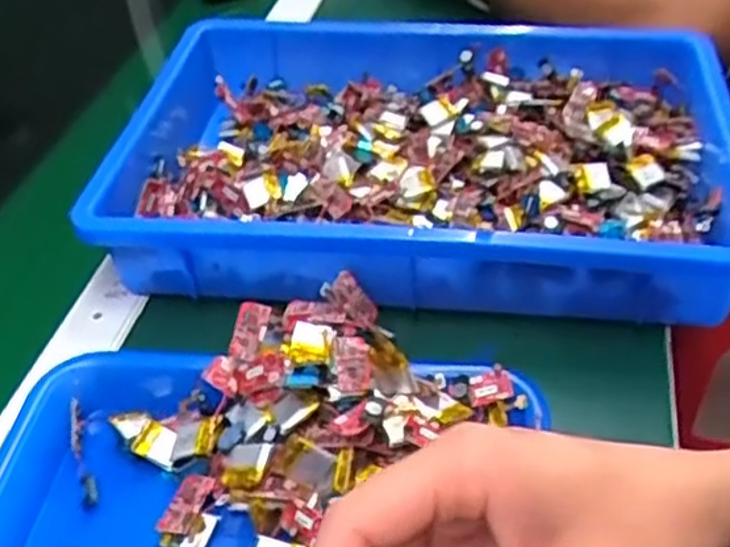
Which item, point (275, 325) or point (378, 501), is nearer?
point (378, 501)

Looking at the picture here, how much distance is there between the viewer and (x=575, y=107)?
548 mm

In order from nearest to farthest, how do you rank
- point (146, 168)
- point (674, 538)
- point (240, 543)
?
point (674, 538) → point (240, 543) → point (146, 168)

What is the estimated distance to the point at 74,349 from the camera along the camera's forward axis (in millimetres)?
488

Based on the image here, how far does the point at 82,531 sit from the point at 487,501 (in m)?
0.217

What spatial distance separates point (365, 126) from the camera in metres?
0.568

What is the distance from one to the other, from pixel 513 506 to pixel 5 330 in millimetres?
1388

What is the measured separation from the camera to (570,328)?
1.500ft

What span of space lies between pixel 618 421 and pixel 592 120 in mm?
207

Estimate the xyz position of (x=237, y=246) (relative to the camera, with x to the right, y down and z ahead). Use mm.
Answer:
(-68, -14, 448)

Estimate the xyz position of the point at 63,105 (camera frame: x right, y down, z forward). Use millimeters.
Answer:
(-494, -275, 1401)

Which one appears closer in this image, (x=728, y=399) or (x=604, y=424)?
(x=604, y=424)

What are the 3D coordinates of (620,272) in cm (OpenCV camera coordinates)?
(13.2, 0.0, 42.8)

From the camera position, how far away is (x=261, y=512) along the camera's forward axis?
1.181 ft

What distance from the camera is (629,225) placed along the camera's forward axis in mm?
480

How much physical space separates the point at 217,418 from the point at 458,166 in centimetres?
22.3

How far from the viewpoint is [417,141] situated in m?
0.571

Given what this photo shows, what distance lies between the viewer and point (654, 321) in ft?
1.486

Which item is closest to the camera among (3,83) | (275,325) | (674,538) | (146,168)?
(674,538)

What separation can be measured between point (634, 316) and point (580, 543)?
0.241 meters

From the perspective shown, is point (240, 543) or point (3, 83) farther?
point (3, 83)

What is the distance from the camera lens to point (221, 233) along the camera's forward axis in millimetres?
440

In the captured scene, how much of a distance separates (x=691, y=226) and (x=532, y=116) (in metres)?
0.138
